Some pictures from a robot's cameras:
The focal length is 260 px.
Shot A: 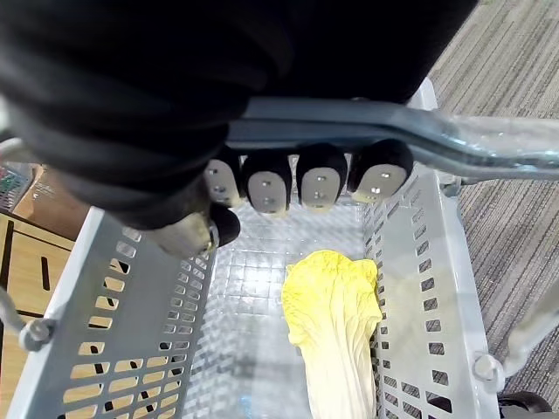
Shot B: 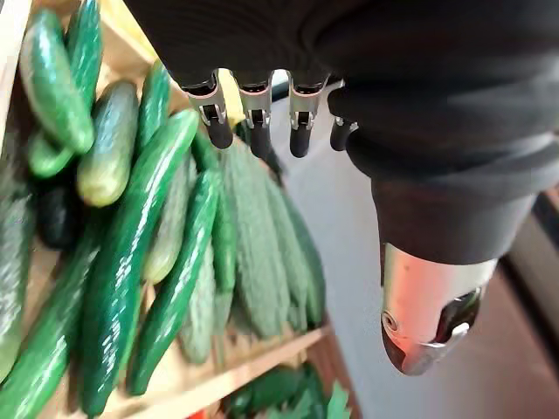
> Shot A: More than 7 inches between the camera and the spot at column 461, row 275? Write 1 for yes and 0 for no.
0
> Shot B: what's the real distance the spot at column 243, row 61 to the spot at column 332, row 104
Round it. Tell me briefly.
roughly 1 inch
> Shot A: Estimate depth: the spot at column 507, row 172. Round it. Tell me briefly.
3 inches from the camera.
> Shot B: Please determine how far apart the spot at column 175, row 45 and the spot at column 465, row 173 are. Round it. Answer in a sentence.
It's about 3 inches.
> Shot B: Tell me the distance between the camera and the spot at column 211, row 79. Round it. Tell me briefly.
Roughly 4 inches.
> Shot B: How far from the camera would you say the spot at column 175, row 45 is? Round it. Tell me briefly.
3 inches or so.
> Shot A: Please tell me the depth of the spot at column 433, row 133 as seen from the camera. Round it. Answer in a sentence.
It's about 3 inches away.
